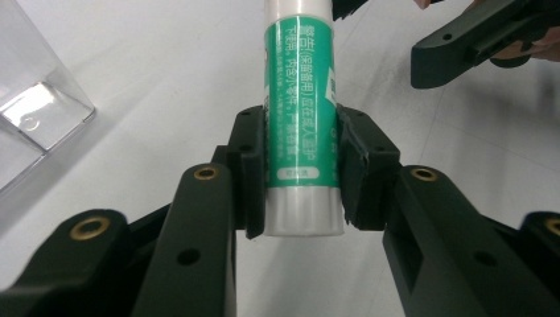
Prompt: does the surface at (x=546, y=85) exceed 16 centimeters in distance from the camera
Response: yes

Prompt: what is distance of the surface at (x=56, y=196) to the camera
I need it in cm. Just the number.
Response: 16.4

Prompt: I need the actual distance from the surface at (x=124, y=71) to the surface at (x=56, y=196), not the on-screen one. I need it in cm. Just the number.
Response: 10.3

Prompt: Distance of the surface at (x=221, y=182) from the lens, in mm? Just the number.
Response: 71

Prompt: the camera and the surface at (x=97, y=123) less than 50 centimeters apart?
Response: yes

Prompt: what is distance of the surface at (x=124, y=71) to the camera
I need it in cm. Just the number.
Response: 21.7

